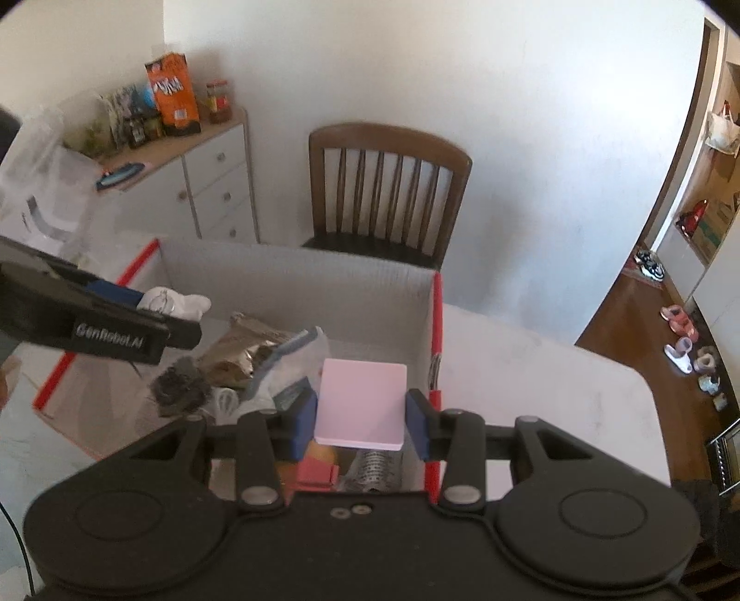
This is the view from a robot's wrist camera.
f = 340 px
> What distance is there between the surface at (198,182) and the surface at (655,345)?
Around 229.1 centimetres.
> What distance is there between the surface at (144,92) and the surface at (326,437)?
Around 118.9 centimetres.
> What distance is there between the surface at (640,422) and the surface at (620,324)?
Around 168.6 centimetres.
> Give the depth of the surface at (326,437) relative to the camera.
Around 13.8 centimetres.
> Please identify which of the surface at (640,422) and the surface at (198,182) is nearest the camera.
The surface at (640,422).
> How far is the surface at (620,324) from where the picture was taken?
Around 155.1 centimetres.
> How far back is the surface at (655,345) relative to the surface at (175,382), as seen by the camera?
Around 119.9 centimetres.
